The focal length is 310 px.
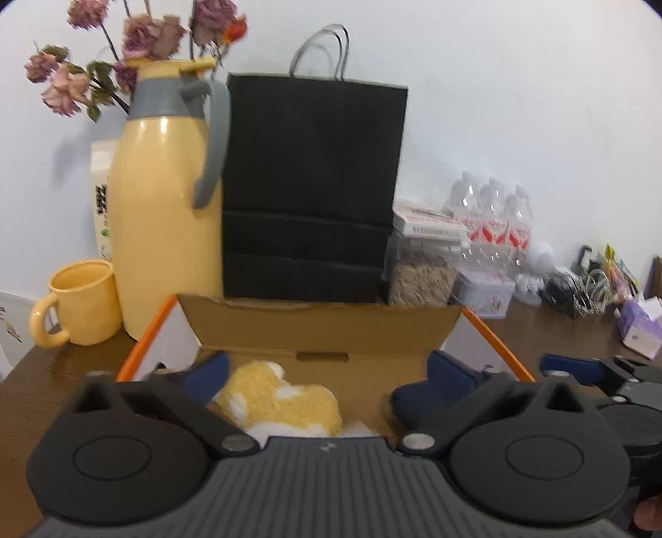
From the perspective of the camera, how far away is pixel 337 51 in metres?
0.419

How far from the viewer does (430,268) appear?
1.450 feet

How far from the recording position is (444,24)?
39.4cm

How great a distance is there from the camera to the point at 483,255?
1.707 ft

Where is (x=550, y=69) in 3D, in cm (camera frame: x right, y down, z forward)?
(47.4, -44.4, 41.7)

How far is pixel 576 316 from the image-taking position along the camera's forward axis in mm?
509

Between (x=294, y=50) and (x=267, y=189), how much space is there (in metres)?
0.259

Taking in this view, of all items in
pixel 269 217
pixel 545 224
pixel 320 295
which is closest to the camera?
pixel 269 217

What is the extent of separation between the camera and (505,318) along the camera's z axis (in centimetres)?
47.9

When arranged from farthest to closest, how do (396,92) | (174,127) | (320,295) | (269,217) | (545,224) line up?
(545,224) → (320,295) → (269,217) → (396,92) → (174,127)

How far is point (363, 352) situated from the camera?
1.138 feet

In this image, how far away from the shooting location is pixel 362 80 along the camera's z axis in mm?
442

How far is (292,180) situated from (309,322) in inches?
7.84

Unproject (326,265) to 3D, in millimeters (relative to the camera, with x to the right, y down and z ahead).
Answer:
(-4, -16, 445)

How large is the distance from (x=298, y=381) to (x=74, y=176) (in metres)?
0.617

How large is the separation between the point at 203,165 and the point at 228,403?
0.665 ft

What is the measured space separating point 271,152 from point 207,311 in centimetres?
22.8

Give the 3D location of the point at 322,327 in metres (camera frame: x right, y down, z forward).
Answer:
(-0.008, 0.054, 0.325)

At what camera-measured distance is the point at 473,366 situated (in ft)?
0.979

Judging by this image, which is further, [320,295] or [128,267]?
[320,295]

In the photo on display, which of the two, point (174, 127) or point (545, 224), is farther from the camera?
point (545, 224)

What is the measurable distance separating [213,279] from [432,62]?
1.656ft

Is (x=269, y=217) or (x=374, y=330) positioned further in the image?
(x=269, y=217)
